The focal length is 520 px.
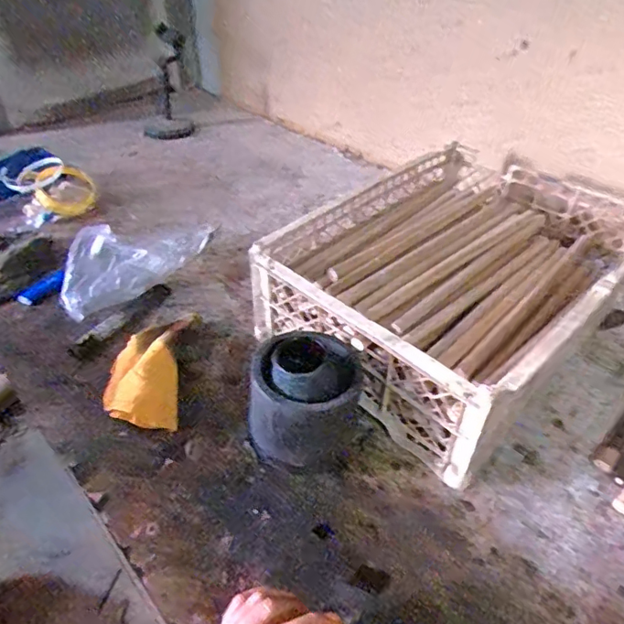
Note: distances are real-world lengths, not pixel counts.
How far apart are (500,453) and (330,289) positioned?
239 millimetres

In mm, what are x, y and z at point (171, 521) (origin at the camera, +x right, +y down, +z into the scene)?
(-127, 190, 469)

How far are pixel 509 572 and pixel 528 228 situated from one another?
0.414 meters

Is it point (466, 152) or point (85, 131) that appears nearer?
point (466, 152)

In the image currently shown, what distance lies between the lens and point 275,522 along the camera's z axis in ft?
1.534

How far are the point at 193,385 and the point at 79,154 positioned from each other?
1.870 ft

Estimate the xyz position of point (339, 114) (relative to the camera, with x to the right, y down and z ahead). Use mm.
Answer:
(58, -408, 1072)

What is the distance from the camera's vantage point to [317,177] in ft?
3.218

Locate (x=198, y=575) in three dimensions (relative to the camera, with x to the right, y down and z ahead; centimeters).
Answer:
(-9.6, 22.1, 43.5)

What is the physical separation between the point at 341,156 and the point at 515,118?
1.237 feet

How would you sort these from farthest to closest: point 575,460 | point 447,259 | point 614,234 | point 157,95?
point 157,95 → point 614,234 → point 447,259 → point 575,460

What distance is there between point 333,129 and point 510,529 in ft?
2.812

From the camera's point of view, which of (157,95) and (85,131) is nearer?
(85,131)

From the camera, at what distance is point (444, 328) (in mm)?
538

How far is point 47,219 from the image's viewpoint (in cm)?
80.6

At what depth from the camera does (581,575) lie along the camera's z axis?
437 millimetres

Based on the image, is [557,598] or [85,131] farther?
[85,131]

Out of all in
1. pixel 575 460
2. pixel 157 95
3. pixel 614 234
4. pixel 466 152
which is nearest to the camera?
pixel 575 460

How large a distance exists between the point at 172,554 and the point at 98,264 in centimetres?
39.6

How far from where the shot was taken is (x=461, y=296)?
57.2cm

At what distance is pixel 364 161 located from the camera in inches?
40.73

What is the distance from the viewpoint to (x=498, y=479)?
499 millimetres

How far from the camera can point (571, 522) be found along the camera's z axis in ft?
1.540
